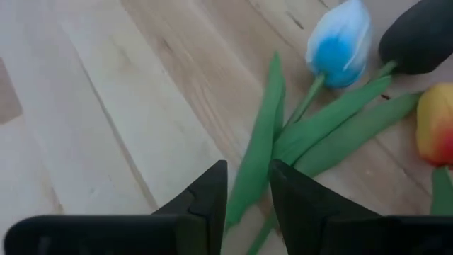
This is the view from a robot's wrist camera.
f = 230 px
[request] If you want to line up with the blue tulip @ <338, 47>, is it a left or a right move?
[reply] Right.
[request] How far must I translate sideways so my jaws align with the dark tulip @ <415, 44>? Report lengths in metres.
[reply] Right by 0.090 m.
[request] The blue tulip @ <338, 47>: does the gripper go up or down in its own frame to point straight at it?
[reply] Up.
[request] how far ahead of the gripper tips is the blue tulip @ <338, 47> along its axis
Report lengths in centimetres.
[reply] 2.6 cm.
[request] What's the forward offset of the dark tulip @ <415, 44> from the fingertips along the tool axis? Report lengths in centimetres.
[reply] 3.4 cm.
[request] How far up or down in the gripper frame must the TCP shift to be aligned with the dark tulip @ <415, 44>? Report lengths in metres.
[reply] Up by 0.055 m.
